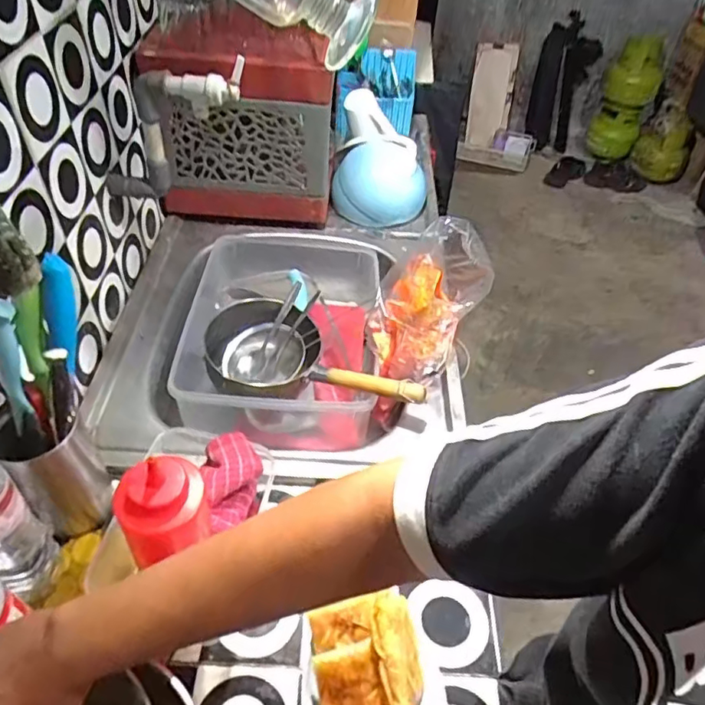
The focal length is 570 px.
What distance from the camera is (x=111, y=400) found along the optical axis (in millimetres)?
725

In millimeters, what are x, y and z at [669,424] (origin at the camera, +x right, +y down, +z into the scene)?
(131, 30, 236)

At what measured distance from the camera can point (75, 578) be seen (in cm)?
58.6

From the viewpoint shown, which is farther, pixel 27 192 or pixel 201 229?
pixel 201 229

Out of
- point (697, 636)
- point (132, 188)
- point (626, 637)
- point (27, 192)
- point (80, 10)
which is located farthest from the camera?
point (132, 188)

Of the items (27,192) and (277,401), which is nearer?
(27,192)

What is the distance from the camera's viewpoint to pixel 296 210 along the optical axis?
0.974m

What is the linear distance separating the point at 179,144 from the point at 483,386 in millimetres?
1183

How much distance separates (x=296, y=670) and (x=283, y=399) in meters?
0.311

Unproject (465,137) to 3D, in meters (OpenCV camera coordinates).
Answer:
(0.479, -0.911, 2.413)

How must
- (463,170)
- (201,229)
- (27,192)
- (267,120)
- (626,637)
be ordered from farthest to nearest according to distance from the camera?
(463,170), (201,229), (267,120), (27,192), (626,637)

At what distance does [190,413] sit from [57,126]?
36.3 centimetres

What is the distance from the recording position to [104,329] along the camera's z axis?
0.786 meters

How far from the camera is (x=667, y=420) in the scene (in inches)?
9.32

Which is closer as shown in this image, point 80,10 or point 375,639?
point 375,639

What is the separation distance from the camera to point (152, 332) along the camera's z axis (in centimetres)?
83.3

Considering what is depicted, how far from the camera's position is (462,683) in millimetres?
555

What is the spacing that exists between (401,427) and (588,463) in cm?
50.0

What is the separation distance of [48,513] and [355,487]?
0.409 metres

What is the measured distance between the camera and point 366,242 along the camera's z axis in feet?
3.328

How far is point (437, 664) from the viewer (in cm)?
56.9

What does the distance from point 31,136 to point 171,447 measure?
1.207 feet

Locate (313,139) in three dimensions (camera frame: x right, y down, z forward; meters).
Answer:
(-0.060, -0.331, 0.882)
